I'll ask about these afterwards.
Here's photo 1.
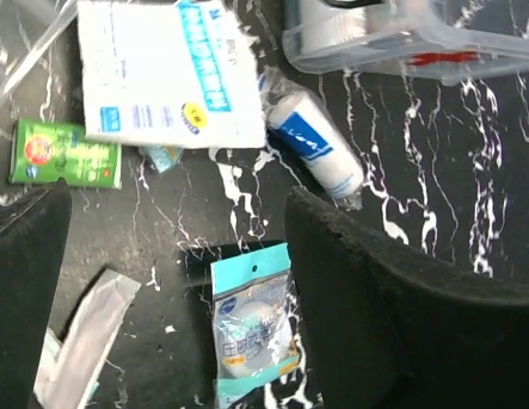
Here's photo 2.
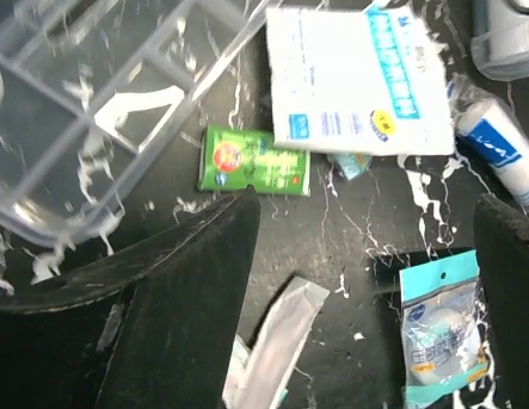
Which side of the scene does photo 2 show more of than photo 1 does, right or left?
left
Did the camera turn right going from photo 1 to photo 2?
no
